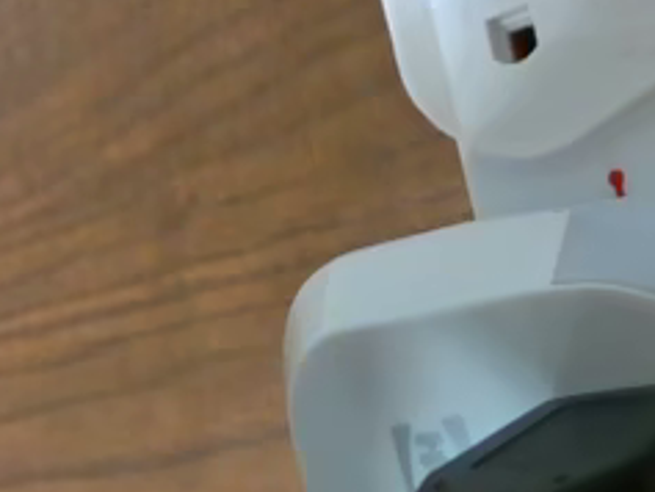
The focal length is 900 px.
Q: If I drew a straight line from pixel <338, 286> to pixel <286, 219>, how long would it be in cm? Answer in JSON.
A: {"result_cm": 7.8}
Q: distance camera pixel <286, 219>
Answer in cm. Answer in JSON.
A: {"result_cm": 17.2}
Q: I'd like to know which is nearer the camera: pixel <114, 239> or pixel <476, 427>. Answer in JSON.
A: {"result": "pixel <476, 427>"}
